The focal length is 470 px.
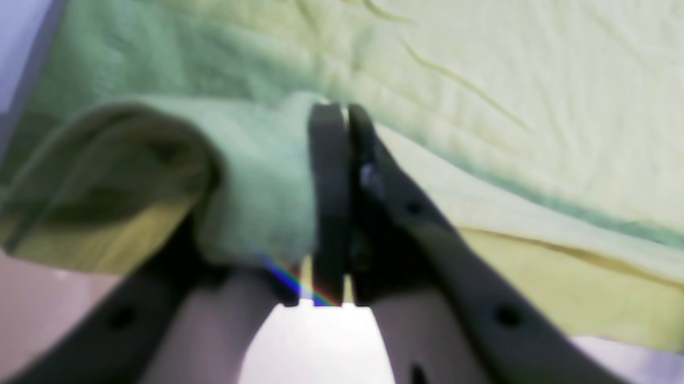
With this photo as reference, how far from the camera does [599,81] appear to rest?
255mm

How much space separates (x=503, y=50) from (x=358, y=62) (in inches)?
3.01

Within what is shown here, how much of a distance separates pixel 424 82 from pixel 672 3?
7.75 inches

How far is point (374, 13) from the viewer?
178mm

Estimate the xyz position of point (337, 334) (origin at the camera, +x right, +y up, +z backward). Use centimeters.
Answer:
(-0.2, -5.9, -20.0)

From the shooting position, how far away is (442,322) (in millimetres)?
71

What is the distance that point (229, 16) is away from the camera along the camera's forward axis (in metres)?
0.151

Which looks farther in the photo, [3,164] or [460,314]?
[3,164]

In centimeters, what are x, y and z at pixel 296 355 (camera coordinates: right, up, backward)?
(-1.9, -6.5, -19.2)

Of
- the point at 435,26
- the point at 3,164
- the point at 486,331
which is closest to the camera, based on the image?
the point at 486,331

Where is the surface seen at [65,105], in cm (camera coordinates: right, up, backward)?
(-7.9, 2.5, -13.0)

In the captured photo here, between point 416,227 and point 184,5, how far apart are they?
0.109 metres

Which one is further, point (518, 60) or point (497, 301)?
point (518, 60)

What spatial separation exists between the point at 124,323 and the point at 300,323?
0.128 meters

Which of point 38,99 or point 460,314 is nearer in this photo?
point 460,314

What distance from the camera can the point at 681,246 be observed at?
342mm

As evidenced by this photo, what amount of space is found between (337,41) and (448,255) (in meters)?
0.118

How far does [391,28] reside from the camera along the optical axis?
0.591 feet

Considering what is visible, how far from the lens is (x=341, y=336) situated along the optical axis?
0.202m

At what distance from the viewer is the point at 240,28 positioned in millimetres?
154

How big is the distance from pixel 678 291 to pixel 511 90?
9.11 inches

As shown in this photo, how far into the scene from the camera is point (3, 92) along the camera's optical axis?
122 mm

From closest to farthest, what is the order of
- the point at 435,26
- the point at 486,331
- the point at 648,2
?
the point at 486,331 < the point at 435,26 < the point at 648,2
